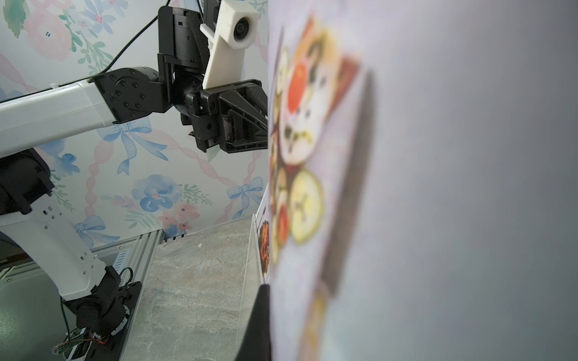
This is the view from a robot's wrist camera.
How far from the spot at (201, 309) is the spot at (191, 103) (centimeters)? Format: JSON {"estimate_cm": 47.1}
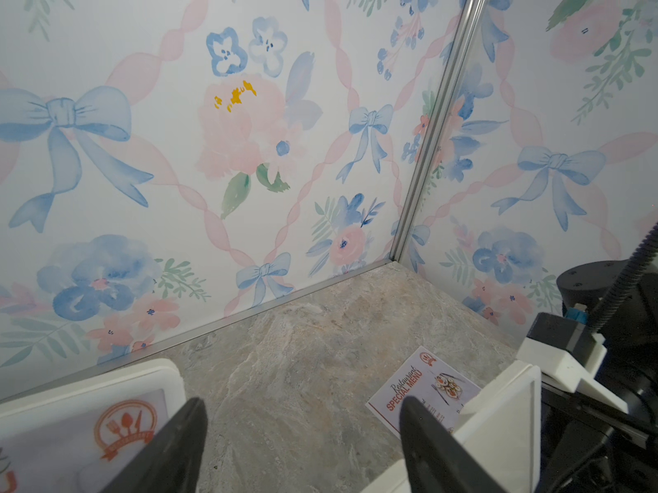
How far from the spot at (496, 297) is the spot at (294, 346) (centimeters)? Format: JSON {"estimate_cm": 57.8}
